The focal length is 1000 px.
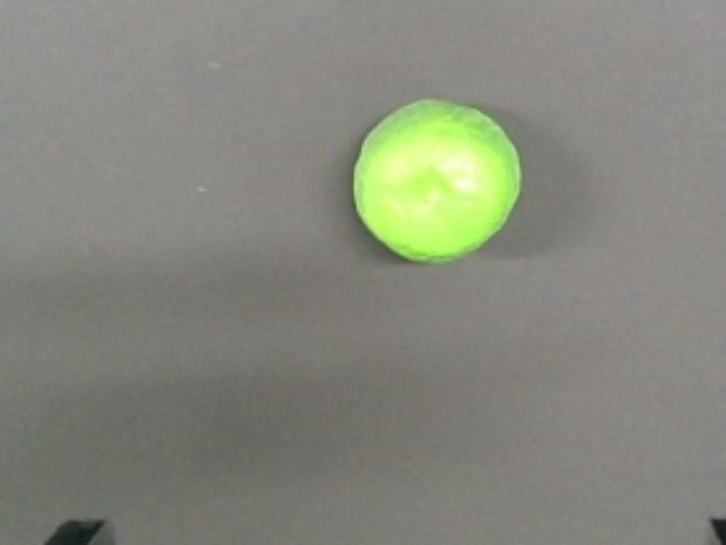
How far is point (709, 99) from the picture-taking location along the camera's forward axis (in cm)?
46.8

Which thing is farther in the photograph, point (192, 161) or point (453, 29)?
point (192, 161)

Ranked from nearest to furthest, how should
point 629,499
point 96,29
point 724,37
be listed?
point 724,37, point 96,29, point 629,499

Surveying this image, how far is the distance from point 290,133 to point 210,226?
6.4 cm

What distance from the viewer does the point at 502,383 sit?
520 millimetres

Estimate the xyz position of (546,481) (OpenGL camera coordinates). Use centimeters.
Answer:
(9.8, -11.0, -53.1)

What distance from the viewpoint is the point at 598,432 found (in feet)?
1.708

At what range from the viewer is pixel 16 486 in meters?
0.569

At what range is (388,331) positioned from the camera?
519mm

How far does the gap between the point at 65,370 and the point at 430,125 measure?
0.807ft

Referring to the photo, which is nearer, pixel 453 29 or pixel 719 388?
pixel 453 29

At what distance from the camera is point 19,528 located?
576mm

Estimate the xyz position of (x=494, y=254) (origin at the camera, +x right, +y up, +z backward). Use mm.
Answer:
(67, 9, -502)

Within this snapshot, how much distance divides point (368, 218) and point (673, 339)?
17.5 centimetres

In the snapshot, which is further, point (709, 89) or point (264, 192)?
point (264, 192)

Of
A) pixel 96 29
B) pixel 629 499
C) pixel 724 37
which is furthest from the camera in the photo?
pixel 629 499

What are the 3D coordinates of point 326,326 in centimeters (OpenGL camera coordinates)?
(-1.7, -2.7, -52.3)

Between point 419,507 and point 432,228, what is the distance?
18.2cm

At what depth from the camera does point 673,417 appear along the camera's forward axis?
0.514 m

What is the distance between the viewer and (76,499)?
22.31 inches

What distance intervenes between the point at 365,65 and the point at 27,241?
0.648 ft

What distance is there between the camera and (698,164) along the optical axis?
477mm

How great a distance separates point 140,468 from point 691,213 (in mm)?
319
